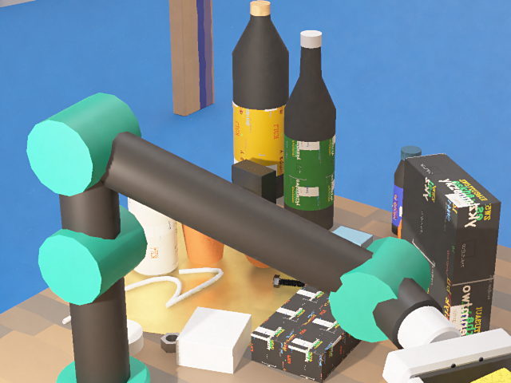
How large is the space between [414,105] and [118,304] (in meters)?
2.749

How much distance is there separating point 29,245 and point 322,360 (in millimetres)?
1763

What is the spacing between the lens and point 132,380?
129.7 cm

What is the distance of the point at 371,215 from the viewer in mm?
1755

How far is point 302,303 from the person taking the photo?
143.8cm

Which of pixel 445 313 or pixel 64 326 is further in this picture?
pixel 64 326

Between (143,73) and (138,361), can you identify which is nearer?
(138,361)

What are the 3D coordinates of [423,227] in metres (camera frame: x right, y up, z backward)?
(0.209, -0.044, -1.409)

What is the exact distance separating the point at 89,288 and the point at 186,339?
0.691ft

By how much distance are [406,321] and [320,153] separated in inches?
21.17

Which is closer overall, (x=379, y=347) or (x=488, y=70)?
(x=379, y=347)

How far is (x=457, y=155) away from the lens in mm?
3482

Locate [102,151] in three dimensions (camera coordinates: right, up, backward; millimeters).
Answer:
(-154, 41, -1142)

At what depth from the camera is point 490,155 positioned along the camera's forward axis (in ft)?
11.400

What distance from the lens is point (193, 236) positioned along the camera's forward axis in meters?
1.594

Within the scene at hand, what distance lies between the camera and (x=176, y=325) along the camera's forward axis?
1.467 meters

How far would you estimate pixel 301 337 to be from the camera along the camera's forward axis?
4.483ft
